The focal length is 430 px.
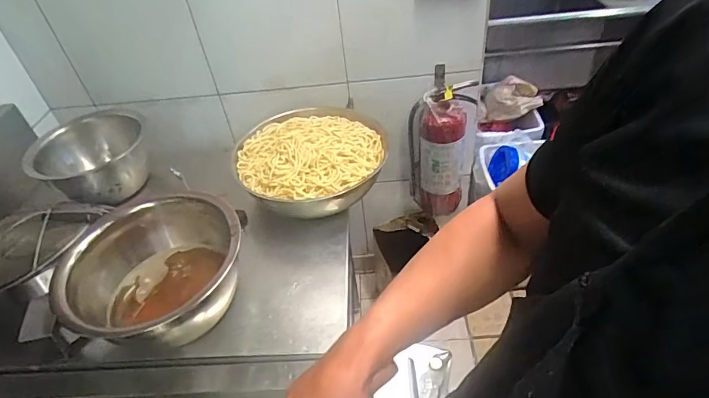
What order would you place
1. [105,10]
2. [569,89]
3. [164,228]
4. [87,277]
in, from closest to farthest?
[87,277]
[164,228]
[105,10]
[569,89]

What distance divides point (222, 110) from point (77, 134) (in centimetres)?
39.5

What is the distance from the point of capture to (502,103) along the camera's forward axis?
5.547 feet

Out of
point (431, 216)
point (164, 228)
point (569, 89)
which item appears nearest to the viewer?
point (164, 228)

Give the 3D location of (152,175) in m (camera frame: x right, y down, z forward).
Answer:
(-0.586, -0.069, 1.252)

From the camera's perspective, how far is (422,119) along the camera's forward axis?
1220 mm

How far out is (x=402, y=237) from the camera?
145.5cm

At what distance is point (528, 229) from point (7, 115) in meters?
1.27

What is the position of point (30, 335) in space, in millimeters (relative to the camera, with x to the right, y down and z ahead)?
(-552, 232, 735)

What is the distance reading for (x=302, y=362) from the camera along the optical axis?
765mm

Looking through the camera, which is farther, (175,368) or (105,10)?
(105,10)

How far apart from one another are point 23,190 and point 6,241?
0.13 meters

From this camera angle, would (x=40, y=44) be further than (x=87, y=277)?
Yes

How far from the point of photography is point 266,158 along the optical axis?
3.201ft

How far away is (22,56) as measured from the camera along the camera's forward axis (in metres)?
1.22

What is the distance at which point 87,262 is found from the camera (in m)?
0.71

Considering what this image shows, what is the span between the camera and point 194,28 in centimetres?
121.3

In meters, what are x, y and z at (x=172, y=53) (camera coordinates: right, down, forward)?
(-0.537, -0.430, 1.271)

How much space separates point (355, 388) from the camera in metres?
0.43

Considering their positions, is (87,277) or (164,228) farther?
(164,228)

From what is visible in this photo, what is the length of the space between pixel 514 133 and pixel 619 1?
694 millimetres

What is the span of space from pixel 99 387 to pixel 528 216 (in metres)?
0.77

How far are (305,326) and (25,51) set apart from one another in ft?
3.74
